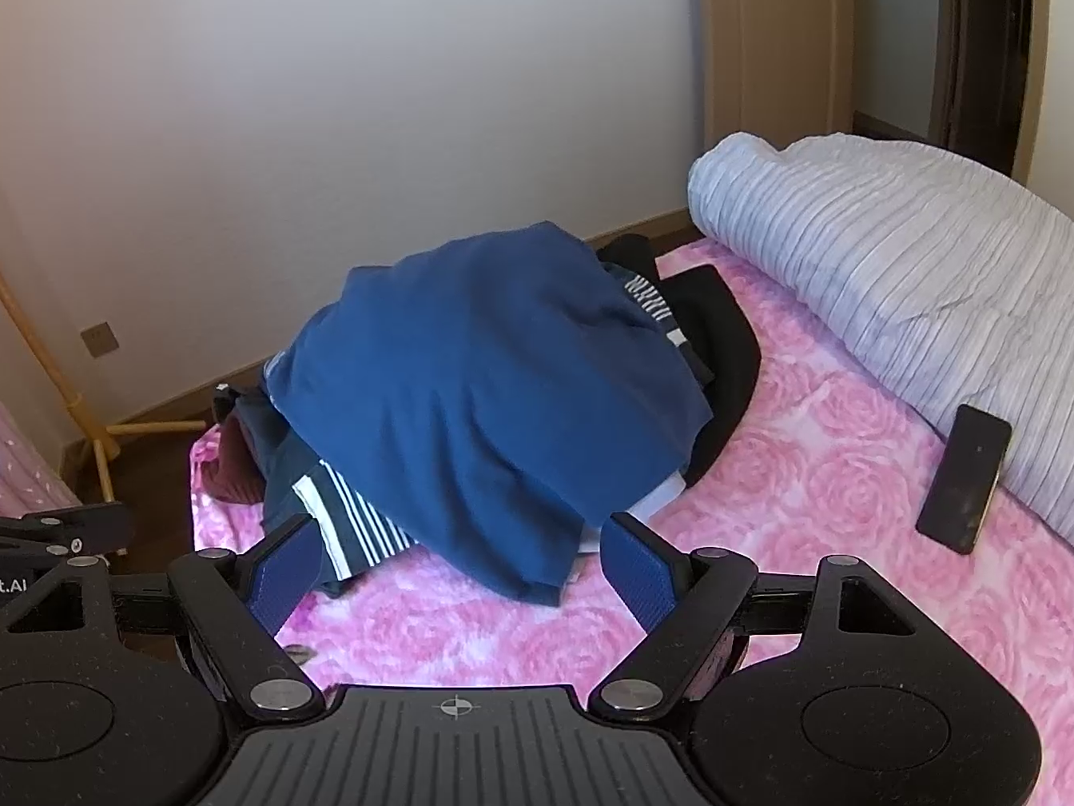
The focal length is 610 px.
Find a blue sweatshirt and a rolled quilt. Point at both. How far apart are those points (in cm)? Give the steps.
Blue sweatshirt: at (490, 402), depth ≈ 51.0 cm
Rolled quilt: at (921, 274), depth ≈ 55.2 cm
Difference in the image plane ≈ 55.9 cm
Depth difference = 55.2 − 51.0 = 4.2 cm
Total distance = √(difference in the image plane² + depth difference²) = √(55.9² + 4.2²) = 56.1 cm
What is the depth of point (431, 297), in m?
0.562
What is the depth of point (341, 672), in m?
0.503
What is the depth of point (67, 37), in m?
0.958
